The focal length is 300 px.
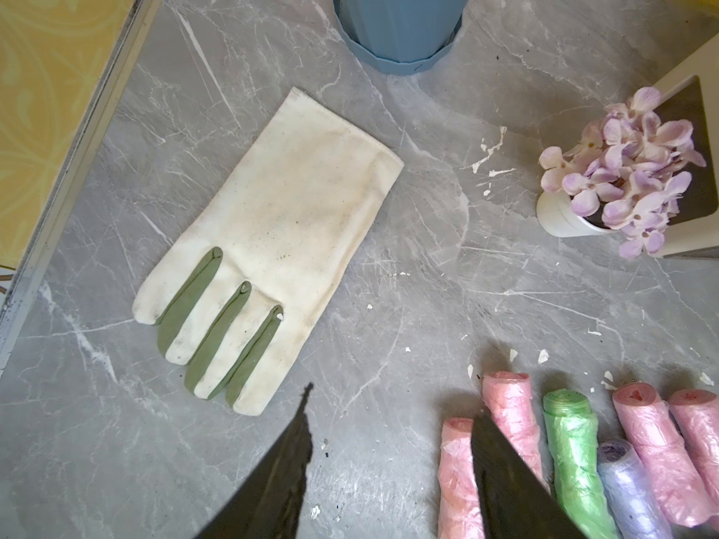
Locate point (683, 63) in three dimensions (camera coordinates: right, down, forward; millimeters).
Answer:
(281, -168, 231)

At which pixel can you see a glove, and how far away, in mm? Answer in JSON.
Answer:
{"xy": [270, 223], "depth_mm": 277}

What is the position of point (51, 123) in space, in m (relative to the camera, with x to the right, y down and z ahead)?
(-0.297, -0.134, 0.321)

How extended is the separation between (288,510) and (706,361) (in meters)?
0.40

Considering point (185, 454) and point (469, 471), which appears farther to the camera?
point (185, 454)

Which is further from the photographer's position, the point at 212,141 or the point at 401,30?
the point at 212,141

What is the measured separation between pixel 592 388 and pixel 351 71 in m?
0.37

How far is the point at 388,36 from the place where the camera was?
258mm

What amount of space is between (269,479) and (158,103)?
34.6cm

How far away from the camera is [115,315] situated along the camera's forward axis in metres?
0.28

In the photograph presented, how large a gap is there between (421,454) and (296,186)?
0.818 ft

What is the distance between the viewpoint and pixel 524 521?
6.0cm

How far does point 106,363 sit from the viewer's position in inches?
10.82

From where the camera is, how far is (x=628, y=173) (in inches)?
7.44

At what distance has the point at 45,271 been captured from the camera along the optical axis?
28.6cm

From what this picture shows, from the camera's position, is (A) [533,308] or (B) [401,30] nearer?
(B) [401,30]

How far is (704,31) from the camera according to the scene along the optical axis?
31.3cm

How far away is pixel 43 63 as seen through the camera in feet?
0.99

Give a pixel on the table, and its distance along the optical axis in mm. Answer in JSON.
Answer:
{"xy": [421, 280], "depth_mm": 280}
